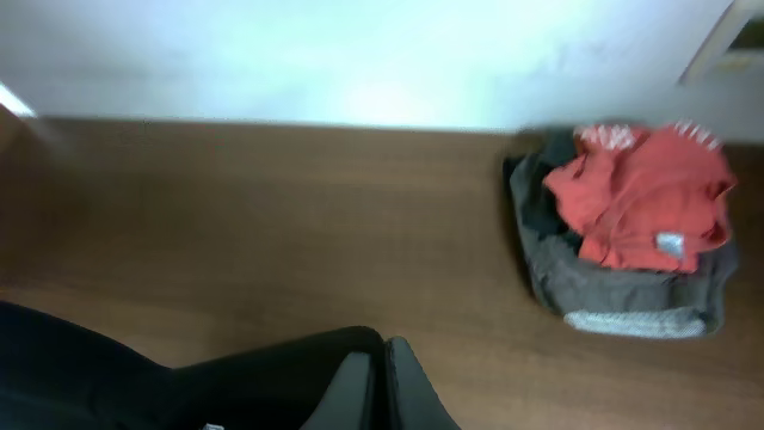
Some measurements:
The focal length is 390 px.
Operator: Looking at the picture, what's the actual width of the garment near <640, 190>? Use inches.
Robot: About 9.5 inches.
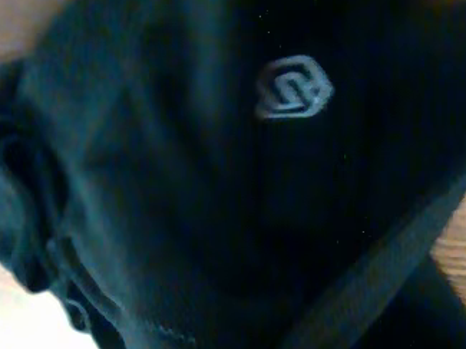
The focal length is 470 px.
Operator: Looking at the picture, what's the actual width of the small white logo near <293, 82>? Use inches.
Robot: About 0.9 inches.
